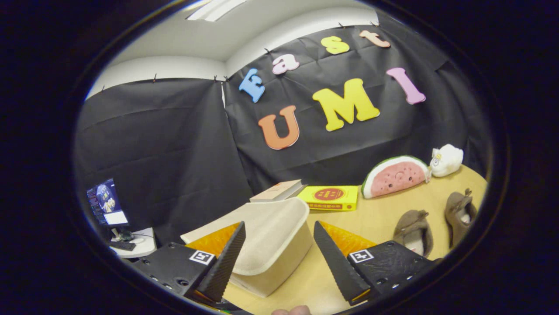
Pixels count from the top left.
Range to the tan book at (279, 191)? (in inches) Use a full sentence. From the viewpoint of this photo, the tan book at (279, 191) is 25.9 inches away.
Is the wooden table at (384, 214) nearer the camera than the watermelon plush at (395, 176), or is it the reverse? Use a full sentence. From the camera's viewpoint, the closer of the wooden table at (384, 214) and the watermelon plush at (395, 176) is the wooden table.
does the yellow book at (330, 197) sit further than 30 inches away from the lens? no
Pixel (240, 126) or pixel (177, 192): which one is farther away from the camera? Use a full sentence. Measured from the camera, the farther of pixel (240, 126) and pixel (177, 192) is pixel (240, 126).
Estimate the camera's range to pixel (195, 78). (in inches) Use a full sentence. Along the camera's viewing axis, pixel (195, 78) is 40.0 inches out.
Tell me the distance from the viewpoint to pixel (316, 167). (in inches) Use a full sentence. The picture puts pixel (316, 167) at a depth of 36.2 inches.
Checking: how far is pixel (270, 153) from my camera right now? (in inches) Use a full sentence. The distance between the lens and pixel (270, 153) is 43.4 inches.
